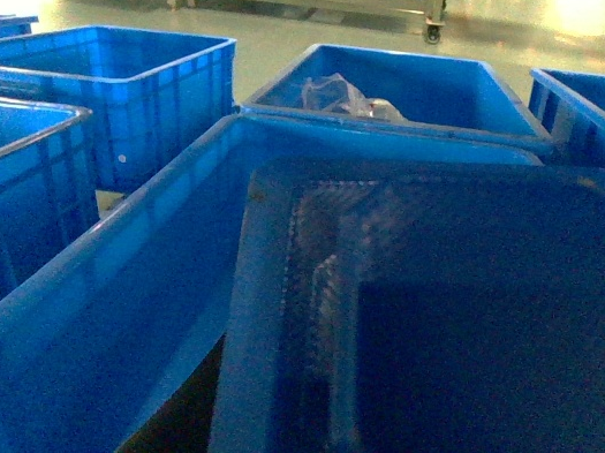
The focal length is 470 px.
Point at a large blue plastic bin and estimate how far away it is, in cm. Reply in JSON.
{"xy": [490, 113], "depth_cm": 76.1}
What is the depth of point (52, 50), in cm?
84.4
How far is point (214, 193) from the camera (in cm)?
43.9
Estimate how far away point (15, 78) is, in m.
0.58
